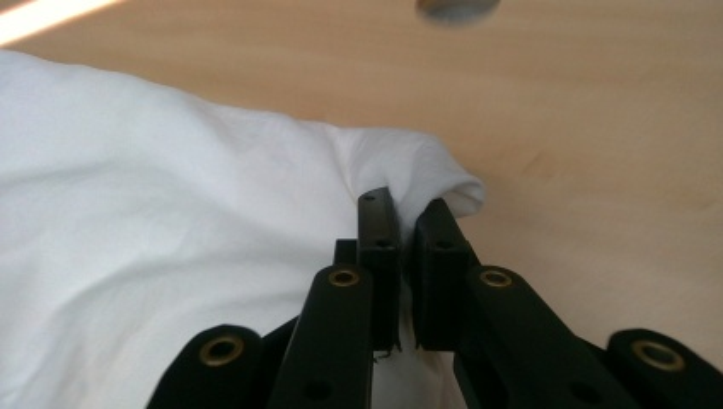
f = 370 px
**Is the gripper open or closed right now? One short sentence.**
The gripper is closed, pinching the fabric.

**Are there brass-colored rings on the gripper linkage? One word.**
Yes

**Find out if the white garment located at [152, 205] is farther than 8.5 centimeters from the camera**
Yes.

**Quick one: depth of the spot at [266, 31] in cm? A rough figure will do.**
Depth: 24 centimeters.

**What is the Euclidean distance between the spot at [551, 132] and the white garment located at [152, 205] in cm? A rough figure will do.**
The distance is about 18 centimeters.

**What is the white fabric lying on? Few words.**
A light wood-look surface

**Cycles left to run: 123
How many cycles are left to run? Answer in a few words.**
123 cycles left

